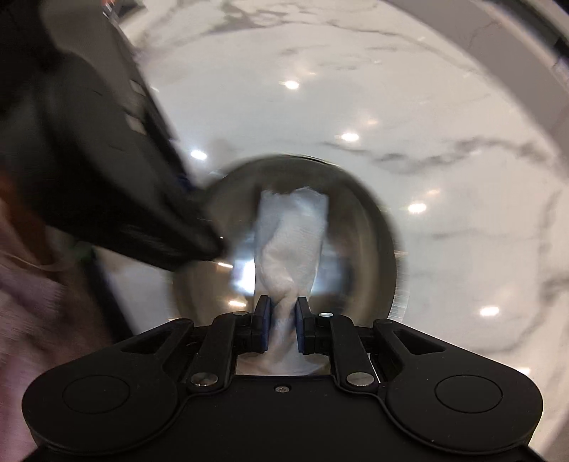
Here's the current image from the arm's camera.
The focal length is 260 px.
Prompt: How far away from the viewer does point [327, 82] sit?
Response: 290 mm

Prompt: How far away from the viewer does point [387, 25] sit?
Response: 332 mm

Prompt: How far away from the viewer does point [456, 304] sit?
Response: 216 mm

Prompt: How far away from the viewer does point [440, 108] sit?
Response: 276 mm

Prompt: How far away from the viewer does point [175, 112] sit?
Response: 291 mm

